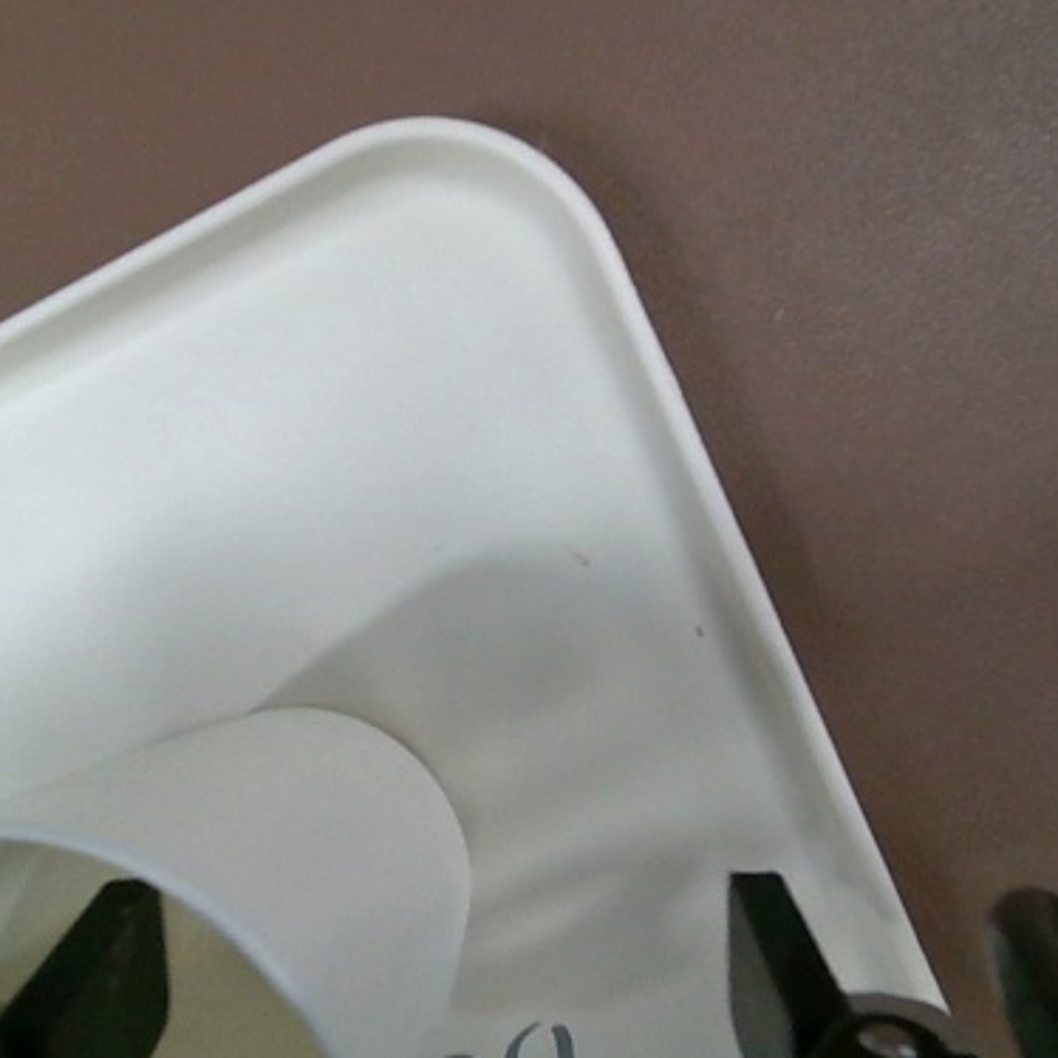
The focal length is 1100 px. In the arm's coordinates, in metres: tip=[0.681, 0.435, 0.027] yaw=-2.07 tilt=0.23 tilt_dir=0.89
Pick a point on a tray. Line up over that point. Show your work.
Tray: at (355, 451)
Going straight down, the gripper lands at: (444, 903)
Offset right in the image ≈ -0.021 m
Offset up in the image ≈ 0.067 m
Image right, in the arm's axes = (cos(yaw), sin(yaw)) = (cos(-2.07), sin(-2.07)) = (-0.479, -0.878)
Image up, in the arm's axes = (-sin(yaw), cos(yaw)) = (0.878, -0.479)
Move = offset right × image right + offset up × image up = -0.021 × (-0.479, -0.878) + 0.067 × (0.878, -0.479) = (0.069, -0.014) m
New position = tip + move = (0.681, 0.435) + (0.069, -0.014) = (0.750, 0.421) m
Length of the move = √(0.069² + (-0.014)²) = 0.070 m
Already lined up (within 0.02 m)? 0.070 ≥ 0.02, so no
